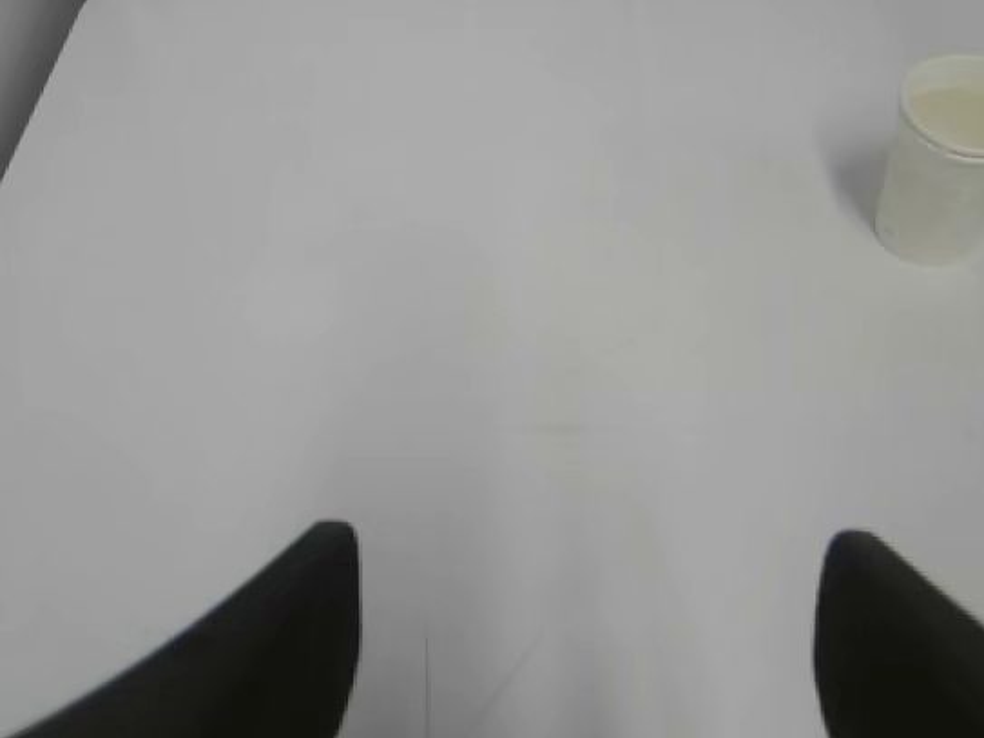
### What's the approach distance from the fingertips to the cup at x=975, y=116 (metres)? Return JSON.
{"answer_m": 0.33}

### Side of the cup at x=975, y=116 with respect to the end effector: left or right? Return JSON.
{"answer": "right"}

